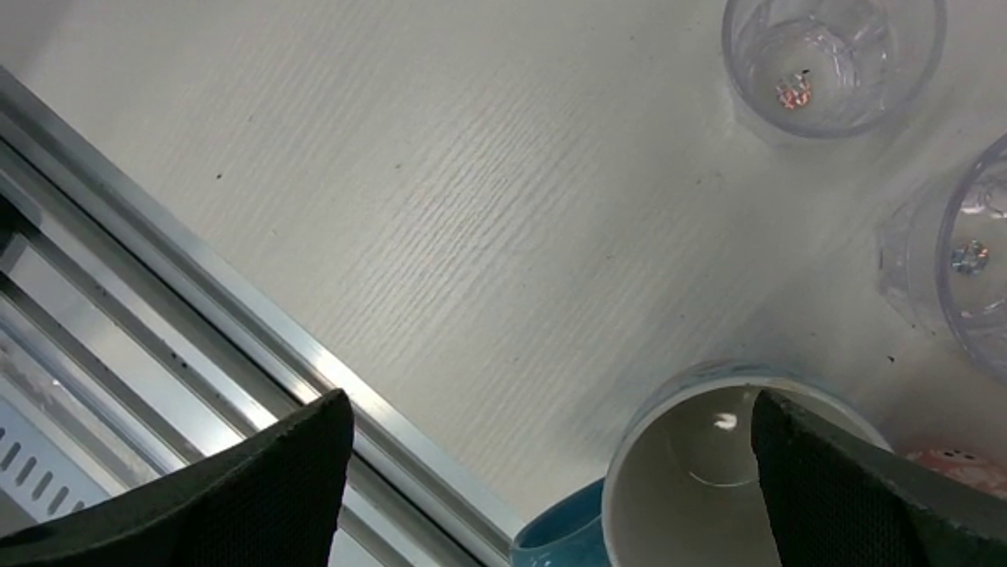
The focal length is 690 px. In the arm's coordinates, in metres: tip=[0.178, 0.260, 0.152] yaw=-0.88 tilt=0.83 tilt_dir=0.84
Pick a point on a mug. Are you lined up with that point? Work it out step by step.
Mug: at (676, 515)
Going straight down, the gripper lands at: (609, 345)
Error right in the image ≈ 0.028 m
Error up in the image ≈ -0.056 m
Image right, in the arm's axes = (cos(yaw), sin(yaw)) = (cos(-0.88), sin(-0.88)) = (0.637, -0.771)
Image up, in the arm's axes = (-sin(yaw), cos(yaw)) = (0.771, 0.637)
Move = error right × image right + error up × image up = 0.028 × (0.637, -0.771) + (-0.056) × (0.771, 0.637) = (-0.025, -0.057) m
New position = tip + move = (0.178, 0.260) + (-0.025, -0.057) = (0.153, 0.203) m
Length of the move = √((-0.025)² + (-0.057)²) = 0.062 m
Lined up (within 0.02 m)? 0.062 ≥ 0.02, so no
